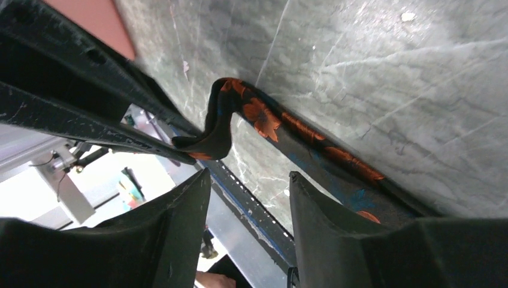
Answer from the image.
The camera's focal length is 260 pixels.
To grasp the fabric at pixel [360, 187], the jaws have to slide right.
